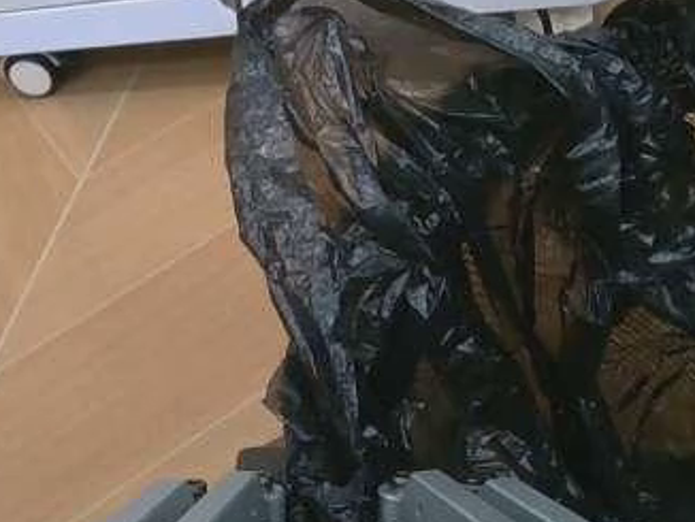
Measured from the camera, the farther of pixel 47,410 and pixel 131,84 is pixel 131,84.
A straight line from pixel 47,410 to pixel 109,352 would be 0.056 meters long.
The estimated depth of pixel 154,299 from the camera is 0.588 meters.
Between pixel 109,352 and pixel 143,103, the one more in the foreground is pixel 109,352.
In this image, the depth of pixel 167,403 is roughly 0.528 meters.
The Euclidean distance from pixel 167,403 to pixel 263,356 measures 0.068 meters.
